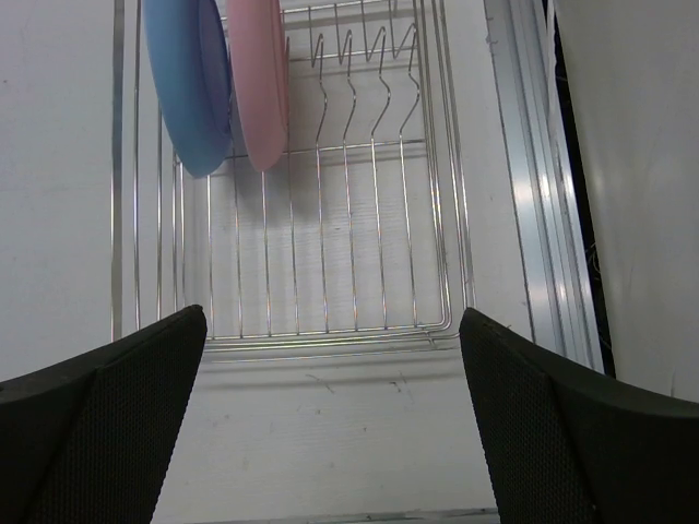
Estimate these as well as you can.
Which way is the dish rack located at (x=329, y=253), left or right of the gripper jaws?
Left

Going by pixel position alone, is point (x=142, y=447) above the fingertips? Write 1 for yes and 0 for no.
0

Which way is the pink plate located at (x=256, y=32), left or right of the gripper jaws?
Left

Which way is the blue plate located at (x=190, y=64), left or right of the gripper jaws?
Left

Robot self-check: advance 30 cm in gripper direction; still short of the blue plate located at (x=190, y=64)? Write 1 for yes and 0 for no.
0

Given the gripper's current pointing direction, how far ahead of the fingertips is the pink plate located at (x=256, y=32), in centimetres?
~23.6 cm

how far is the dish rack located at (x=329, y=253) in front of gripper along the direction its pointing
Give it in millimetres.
~226 mm

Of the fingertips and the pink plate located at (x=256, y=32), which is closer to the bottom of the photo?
The fingertips

